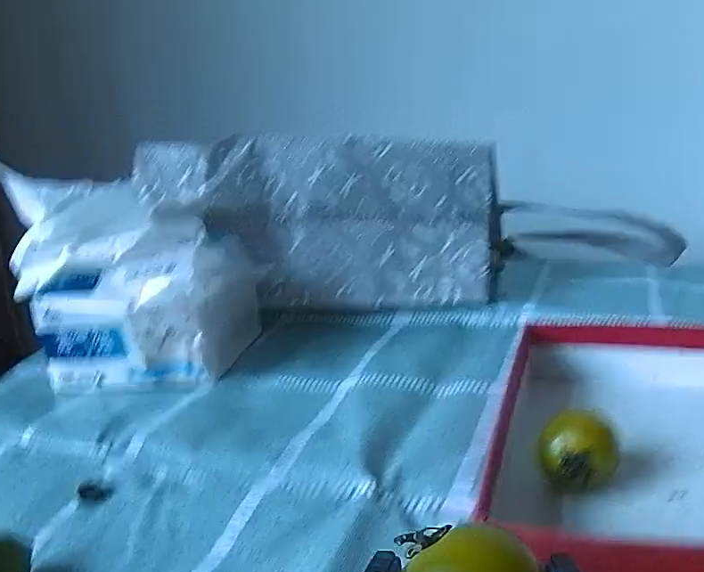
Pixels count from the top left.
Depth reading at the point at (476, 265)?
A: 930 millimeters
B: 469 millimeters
B: 469 millimeters
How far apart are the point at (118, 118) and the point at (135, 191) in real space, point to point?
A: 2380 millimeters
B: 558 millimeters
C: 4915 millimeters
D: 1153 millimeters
B: 558 millimeters
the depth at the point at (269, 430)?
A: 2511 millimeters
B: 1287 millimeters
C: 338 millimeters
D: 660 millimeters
C: 338 millimeters
